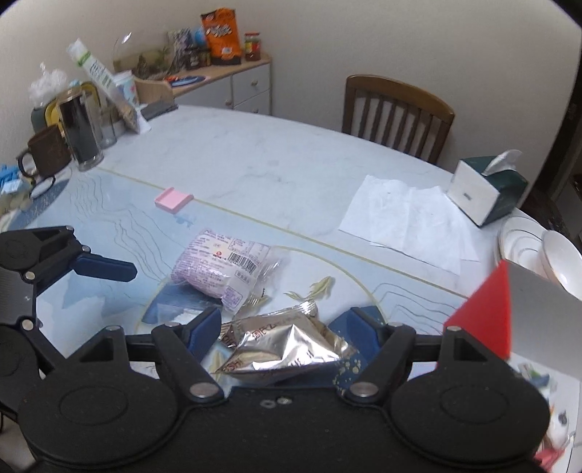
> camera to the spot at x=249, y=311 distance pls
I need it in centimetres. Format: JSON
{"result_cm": 25.1}
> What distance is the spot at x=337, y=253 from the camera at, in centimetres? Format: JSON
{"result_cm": 30.1}
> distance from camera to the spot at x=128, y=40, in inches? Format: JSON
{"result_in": 23.6}
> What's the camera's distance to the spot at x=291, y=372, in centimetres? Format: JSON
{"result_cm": 17.3}
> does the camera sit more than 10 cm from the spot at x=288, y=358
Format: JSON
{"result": true}
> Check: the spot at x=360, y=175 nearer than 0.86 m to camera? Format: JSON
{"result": true}
